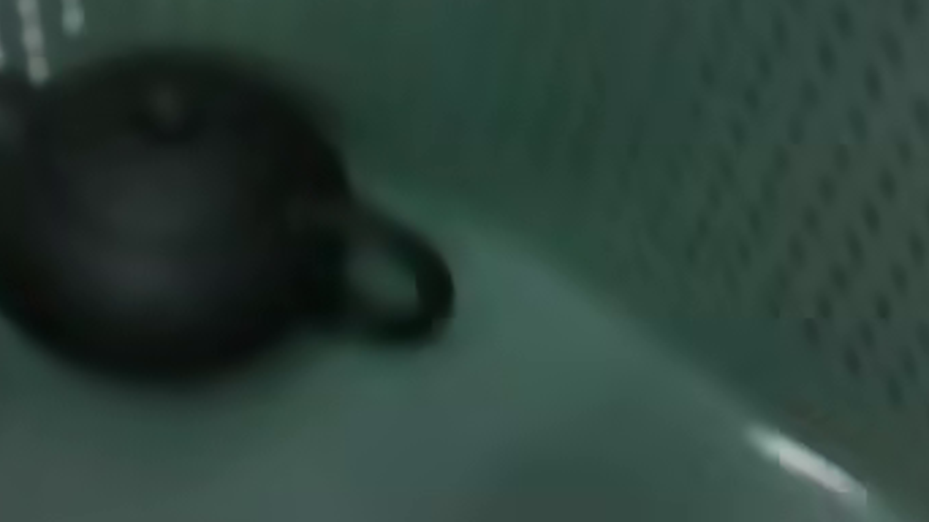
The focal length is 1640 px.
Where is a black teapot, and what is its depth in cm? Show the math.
Pixel: (169, 216)
Edges: (191, 52), (216, 366)
Size in pixels = √((216 − 191)² + (366 − 52)²) = 315 px
Physical size ≈ 6.7 cm
Distance = focal length × physical size / size in pixels = 1640 × 6.7 / 315 = 34.9 cm
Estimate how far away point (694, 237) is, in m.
0.347
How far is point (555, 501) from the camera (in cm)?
35.0
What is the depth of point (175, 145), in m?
0.338
